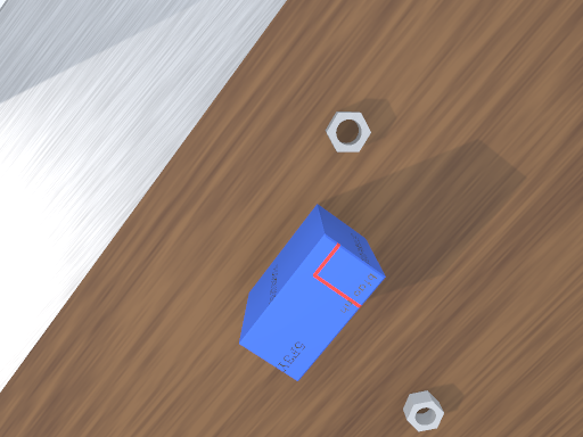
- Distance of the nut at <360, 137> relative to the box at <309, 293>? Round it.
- 3 inches
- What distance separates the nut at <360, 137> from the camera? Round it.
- 9 inches
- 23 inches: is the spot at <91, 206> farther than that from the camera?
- no
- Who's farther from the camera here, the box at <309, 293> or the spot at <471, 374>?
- the spot at <471, 374>
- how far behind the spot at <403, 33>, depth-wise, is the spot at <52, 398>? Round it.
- 2 inches
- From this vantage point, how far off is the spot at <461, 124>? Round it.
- 9 inches
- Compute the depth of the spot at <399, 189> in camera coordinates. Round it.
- 10 inches
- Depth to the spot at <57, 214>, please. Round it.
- 10 inches
